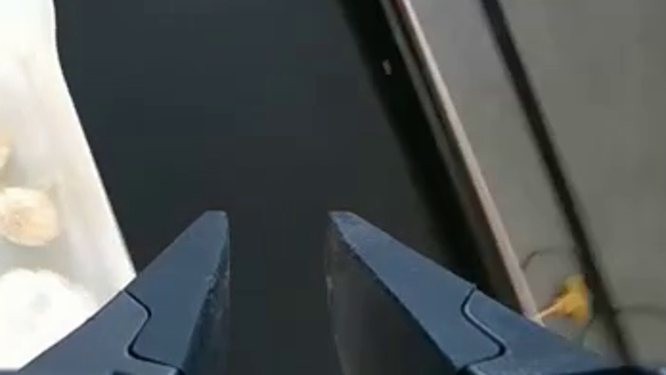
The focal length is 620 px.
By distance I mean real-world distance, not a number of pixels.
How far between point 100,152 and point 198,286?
11.13 inches

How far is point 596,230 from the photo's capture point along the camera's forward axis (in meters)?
1.801

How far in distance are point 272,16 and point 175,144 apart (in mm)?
111

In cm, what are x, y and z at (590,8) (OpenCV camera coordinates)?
(74.1, -52.6, 191.6)

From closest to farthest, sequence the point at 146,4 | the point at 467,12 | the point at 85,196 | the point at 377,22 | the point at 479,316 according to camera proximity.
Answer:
the point at 479,316, the point at 85,196, the point at 146,4, the point at 377,22, the point at 467,12

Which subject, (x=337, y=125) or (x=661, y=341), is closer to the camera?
(x=337, y=125)

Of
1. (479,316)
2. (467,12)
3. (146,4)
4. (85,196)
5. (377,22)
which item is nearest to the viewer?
(479,316)

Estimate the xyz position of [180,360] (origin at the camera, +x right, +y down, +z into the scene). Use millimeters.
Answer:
(-15, 17, 60)

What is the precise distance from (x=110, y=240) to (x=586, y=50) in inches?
72.69

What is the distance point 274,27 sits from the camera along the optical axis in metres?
0.401

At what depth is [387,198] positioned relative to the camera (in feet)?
1.424

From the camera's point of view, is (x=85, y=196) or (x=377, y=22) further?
(x=377, y=22)

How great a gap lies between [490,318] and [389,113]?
37.6 cm

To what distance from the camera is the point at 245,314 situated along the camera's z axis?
1.214ft

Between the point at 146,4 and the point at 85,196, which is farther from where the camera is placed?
the point at 146,4

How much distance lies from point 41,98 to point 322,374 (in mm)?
235

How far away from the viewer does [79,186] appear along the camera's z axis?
0.279 metres

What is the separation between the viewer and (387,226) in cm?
43.1

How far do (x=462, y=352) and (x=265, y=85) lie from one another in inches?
13.48

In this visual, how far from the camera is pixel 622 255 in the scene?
184.3cm

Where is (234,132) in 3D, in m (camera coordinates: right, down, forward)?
(-0.061, -0.034, 0.378)

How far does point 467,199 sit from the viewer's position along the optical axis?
0.451 meters

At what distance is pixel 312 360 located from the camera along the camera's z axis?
391 millimetres
